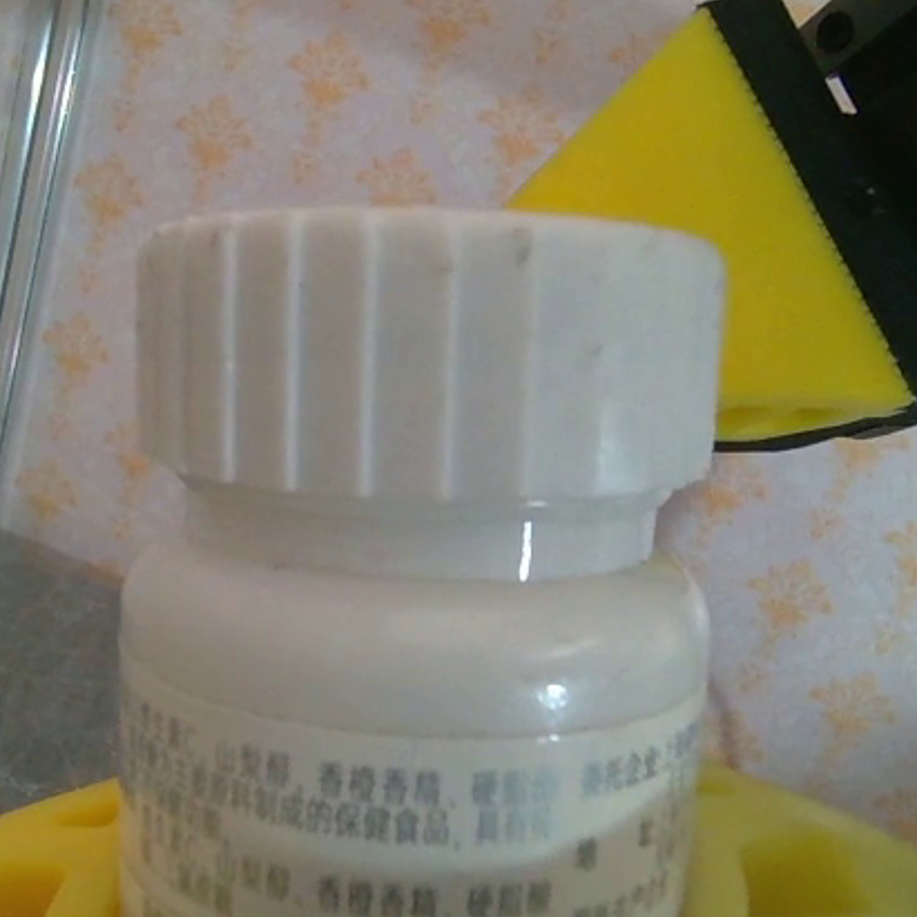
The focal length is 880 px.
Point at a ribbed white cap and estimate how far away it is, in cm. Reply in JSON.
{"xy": [344, 353], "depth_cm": 4.8}
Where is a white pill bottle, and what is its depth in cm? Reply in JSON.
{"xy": [413, 650], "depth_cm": 4.8}
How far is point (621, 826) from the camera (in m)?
0.053
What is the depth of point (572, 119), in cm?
58.5
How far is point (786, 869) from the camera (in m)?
0.069
